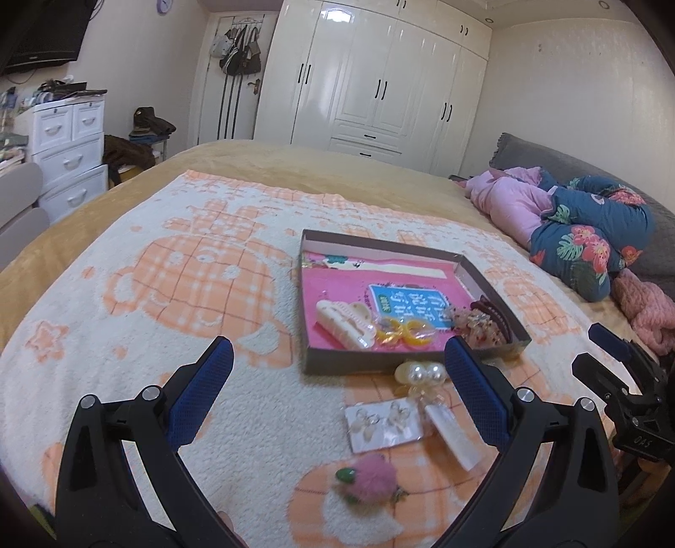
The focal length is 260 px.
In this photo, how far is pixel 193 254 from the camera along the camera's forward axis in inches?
12.84

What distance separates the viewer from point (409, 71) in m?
2.073

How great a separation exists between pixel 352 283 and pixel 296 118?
2.502m

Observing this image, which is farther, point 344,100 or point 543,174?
point 344,100

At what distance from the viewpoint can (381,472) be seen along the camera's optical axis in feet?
0.411

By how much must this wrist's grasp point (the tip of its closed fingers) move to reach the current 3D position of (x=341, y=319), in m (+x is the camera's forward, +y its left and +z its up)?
(0.123, -0.004, -0.015)

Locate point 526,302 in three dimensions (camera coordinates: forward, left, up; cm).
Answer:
(42.3, -38.4, -7.0)

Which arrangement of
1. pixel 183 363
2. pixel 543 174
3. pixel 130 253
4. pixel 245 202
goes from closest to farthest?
pixel 183 363 < pixel 130 253 < pixel 245 202 < pixel 543 174

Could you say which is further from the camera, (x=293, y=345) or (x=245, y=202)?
(x=245, y=202)

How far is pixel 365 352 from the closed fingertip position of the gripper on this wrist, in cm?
9.1

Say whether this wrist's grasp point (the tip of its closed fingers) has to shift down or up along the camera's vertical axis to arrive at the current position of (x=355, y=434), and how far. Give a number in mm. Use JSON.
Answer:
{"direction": "down", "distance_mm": 93}

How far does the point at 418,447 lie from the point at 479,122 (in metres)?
3.198

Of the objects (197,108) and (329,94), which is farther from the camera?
(197,108)

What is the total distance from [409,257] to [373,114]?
8.148 feet

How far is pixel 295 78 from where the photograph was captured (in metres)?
2.049

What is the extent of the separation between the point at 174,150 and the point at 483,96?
11.957ft

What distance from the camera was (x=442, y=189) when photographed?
1.340 meters

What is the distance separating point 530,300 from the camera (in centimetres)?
43.3

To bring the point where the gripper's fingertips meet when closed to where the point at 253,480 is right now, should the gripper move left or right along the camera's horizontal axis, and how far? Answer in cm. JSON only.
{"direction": "left", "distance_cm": 5.6}

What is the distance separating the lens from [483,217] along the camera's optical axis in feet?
3.346

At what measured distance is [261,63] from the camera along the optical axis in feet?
7.144

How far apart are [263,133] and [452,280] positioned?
100.11 inches

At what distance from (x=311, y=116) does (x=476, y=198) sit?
6.256ft

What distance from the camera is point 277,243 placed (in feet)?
1.335

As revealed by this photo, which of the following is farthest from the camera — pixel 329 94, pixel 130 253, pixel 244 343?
pixel 329 94

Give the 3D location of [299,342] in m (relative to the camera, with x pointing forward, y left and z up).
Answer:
(0.256, 0.038, -0.075)

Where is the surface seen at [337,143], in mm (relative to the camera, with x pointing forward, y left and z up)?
(2478, -5, 1290)
